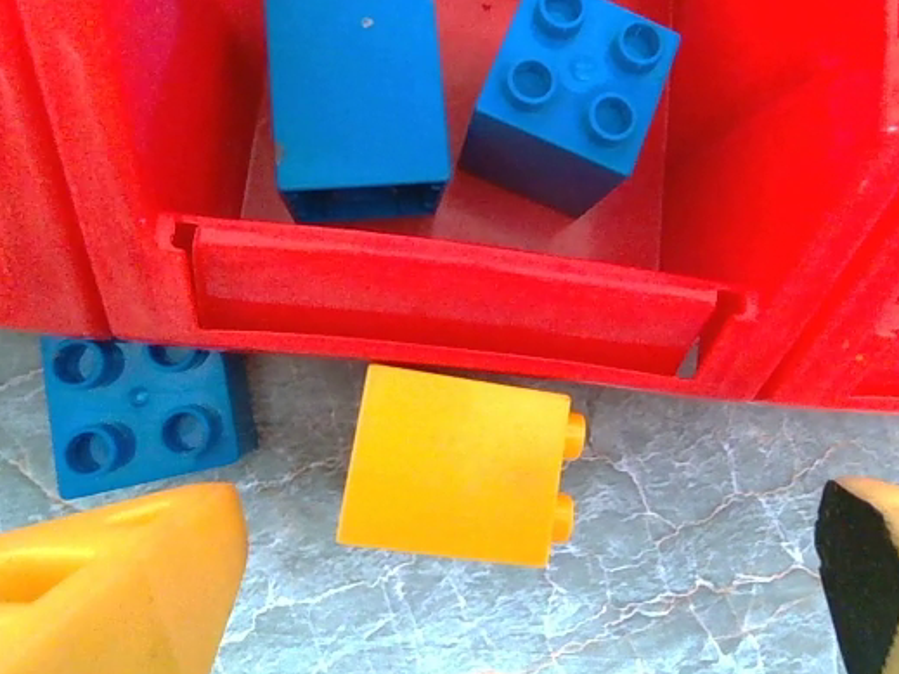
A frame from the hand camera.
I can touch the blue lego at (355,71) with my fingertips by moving 3 cm left, 5 cm up and 6 cm forward.
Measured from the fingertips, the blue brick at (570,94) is 7 cm away.
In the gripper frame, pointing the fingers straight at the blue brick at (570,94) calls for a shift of 1 cm right and 5 cm up.
